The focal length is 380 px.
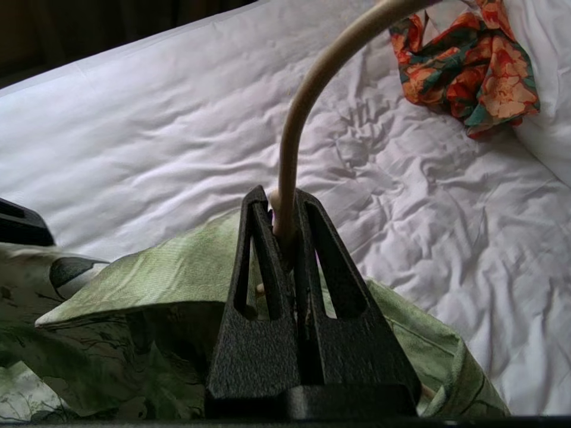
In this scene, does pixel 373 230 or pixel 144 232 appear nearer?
pixel 144 232

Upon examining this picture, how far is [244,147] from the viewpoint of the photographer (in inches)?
25.73

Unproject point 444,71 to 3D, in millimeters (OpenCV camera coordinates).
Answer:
(298, -269, 749)

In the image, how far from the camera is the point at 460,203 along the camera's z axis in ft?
2.29

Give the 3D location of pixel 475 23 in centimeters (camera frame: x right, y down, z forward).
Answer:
(35.6, -35.9, 74.9)

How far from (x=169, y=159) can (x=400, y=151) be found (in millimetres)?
418

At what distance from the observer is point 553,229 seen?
0.71 metres

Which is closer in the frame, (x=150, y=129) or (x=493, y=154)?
(x=150, y=129)

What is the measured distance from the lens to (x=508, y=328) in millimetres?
594

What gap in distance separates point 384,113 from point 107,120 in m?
0.51

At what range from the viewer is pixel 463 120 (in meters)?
0.80

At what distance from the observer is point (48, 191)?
1.744 ft

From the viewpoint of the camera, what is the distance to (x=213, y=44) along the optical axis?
75.2 cm

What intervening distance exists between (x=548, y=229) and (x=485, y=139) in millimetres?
204

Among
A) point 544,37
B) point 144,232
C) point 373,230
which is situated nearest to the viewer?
point 144,232

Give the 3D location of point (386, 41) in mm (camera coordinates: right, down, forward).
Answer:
(223, -384, 870)

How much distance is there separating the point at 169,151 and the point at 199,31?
30.9 cm

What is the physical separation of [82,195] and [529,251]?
2.383ft

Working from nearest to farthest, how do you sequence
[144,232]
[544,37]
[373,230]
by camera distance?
[144,232] < [373,230] < [544,37]

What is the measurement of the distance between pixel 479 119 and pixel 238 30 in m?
0.50

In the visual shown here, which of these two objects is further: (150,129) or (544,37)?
(544,37)

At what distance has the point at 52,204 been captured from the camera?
20.68 inches

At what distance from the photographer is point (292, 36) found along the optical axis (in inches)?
31.86
